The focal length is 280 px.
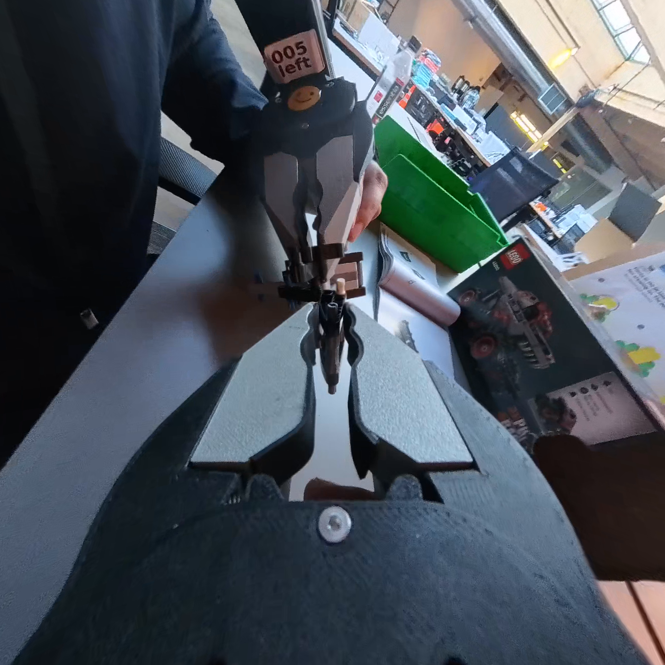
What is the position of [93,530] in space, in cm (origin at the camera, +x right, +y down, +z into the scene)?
(-4.5, 3.7, 5.3)

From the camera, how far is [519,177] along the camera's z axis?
4.981ft

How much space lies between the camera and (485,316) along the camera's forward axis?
380mm

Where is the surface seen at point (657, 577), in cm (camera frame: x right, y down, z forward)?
(27.6, 20.9, 23.7)

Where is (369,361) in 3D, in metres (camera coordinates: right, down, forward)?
(0.013, 0.010, 0.095)

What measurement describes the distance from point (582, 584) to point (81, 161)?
0.281 metres

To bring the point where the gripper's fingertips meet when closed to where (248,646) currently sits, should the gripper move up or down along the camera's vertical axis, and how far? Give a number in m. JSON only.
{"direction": "down", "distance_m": 0.056}

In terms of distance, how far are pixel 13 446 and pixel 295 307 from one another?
0.205 meters

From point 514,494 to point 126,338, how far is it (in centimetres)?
20.5

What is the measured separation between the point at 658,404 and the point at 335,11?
8.637ft

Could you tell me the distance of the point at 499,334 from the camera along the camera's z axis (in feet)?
1.162

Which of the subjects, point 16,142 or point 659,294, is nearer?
point 16,142

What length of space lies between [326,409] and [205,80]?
0.359 m

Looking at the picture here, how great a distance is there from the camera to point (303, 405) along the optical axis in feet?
0.256

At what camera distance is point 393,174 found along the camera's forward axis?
44.0cm

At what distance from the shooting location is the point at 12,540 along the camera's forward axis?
11.2 cm

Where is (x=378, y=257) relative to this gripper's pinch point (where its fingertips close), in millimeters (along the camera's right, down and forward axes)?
(70, -101, 276)

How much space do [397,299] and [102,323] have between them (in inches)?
12.48

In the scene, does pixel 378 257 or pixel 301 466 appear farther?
pixel 378 257

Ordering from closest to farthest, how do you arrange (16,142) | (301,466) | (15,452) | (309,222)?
(301,466) → (15,452) → (16,142) → (309,222)

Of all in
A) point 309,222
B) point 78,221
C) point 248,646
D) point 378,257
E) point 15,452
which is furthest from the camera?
point 378,257

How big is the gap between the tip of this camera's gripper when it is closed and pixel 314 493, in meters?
0.119

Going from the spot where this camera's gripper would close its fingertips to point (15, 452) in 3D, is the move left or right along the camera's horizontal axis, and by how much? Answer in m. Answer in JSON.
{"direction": "left", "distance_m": 0.141}

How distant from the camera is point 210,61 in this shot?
0.953 feet

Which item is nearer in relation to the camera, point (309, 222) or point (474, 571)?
point (474, 571)

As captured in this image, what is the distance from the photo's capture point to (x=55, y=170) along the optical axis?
16.7 cm

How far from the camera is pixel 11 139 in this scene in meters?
0.147
